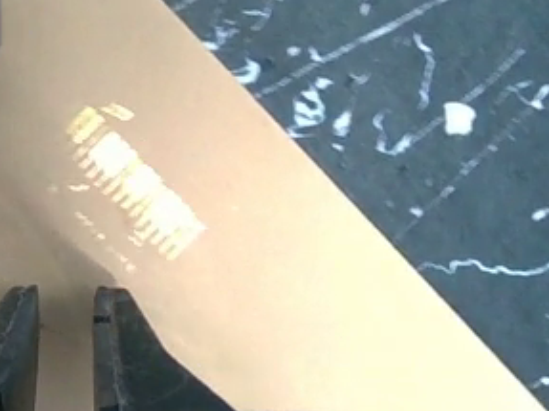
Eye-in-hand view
(1) Estimate how far from the lens the spot at pixel 274,35 is. Tell me briefly.
Solution: Estimated at 0.155 m.
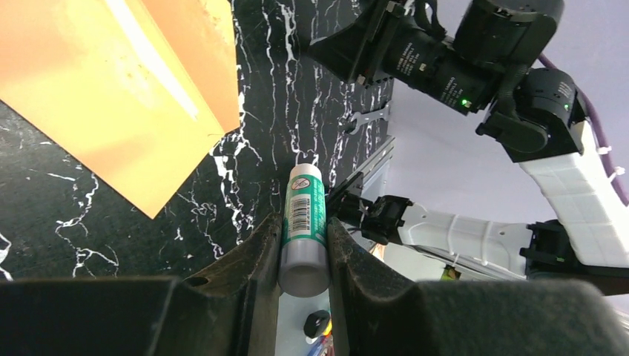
(2) Estimate how far from the lens the spot at pixel 486,90 is. Tell me briefly.
Solution: Estimated at 0.304 m.
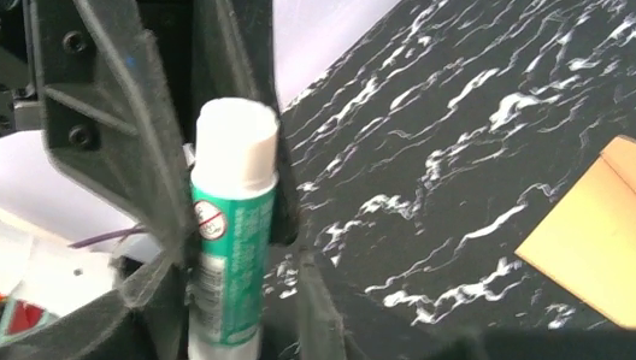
(3) Estimate how far from the lens the spot at pixel 482,151 is. Tell me briefly.
Solution: Estimated at 0.471 m.
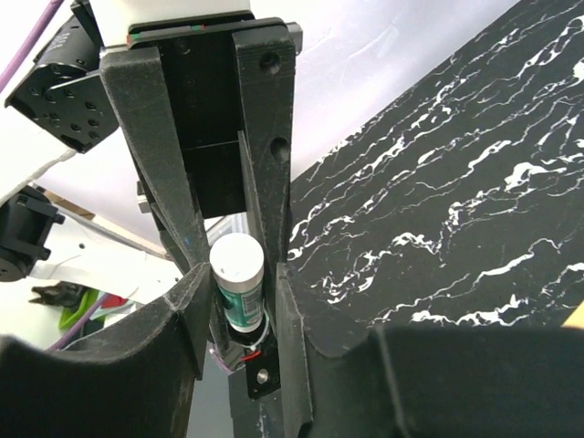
(4) Estimate how far from the lens the spot at pixel 372,77 is. Tell me briefly.
Solution: Estimated at 0.679 m.
